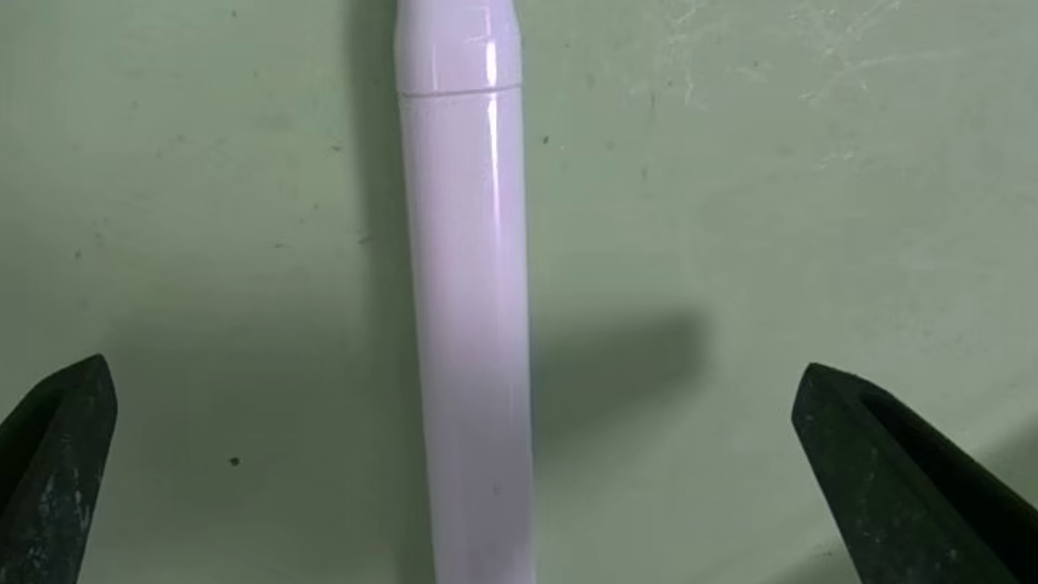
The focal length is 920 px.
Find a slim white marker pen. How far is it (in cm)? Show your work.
Position in the image: (462, 332)
Edge pixels: (417, 344), (527, 340)
Apparent size = √((527 - 417)² + (344 - 340)²) = 110 px
Actual size ≈ 1.6 cm
Distance = focal length × actual size / apparent size = 920 × 1.6 / 110 = 13.4 cm
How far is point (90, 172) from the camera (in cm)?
13.0
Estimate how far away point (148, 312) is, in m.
0.138
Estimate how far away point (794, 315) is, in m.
0.143
